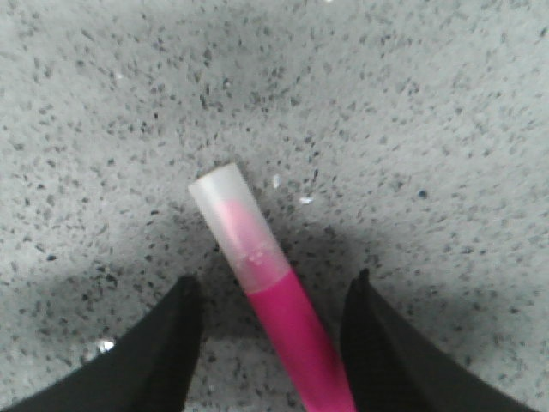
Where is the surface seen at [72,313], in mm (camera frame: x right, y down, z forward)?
(-60, 37, 127)

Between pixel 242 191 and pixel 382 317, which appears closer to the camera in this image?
pixel 382 317

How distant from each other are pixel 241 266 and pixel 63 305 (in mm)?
56

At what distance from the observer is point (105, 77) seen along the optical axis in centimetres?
12.8

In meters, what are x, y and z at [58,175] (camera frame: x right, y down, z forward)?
(-0.065, -0.004, 0.127)

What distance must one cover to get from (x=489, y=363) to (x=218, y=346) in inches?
3.38

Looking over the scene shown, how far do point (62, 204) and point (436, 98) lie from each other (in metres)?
0.120

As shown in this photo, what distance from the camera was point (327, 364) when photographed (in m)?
0.120

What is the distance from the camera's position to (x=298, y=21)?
132 millimetres

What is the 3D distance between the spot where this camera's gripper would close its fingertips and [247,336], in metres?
0.021

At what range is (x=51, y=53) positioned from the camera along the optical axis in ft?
0.418

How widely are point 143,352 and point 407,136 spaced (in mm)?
99

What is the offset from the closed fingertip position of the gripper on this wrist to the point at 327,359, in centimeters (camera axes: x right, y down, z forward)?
(1.5, 1.5, 0.4)

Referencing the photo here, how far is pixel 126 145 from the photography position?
12.9 cm

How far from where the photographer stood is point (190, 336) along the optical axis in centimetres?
10.1

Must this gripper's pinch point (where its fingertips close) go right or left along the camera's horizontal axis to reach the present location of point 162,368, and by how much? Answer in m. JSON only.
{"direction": "left", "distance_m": 0.020}

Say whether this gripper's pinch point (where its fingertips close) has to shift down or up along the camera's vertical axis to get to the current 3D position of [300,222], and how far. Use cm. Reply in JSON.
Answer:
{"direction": "up", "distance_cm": 2.2}

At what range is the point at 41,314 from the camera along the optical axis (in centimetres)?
12.7

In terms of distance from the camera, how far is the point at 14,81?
12.7 cm

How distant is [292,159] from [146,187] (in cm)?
4.6

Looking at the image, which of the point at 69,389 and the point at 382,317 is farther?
the point at 382,317

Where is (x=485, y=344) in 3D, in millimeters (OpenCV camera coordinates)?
(67, 49, 136)

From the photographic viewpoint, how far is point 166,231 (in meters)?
0.130

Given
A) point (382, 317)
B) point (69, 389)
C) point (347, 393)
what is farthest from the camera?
point (347, 393)

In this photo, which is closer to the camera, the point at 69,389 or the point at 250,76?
the point at 69,389

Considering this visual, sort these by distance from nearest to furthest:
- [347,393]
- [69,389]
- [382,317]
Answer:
[69,389] < [382,317] < [347,393]

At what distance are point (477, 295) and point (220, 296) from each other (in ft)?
0.266
